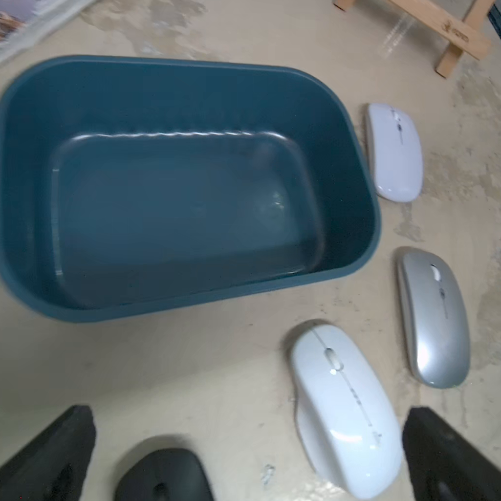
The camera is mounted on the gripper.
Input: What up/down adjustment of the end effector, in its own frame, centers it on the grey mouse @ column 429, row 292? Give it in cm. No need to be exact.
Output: The gripper should go 9 cm down.
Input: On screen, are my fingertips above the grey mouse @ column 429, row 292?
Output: No.
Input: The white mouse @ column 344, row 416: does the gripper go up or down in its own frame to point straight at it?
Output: The gripper should go down.
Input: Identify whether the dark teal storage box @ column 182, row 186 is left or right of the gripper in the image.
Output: Left, as far as I can tell.
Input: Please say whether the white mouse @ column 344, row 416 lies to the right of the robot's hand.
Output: yes
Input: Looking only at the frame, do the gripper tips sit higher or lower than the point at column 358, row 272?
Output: In the frame, the gripper tips appear lower than the point at column 358, row 272.
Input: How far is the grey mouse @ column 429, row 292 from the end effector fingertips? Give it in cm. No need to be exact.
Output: Roughly 25 cm.
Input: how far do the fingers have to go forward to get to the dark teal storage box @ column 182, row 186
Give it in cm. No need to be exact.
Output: That'd be 19 cm.
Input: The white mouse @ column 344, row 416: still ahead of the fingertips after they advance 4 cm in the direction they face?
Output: yes
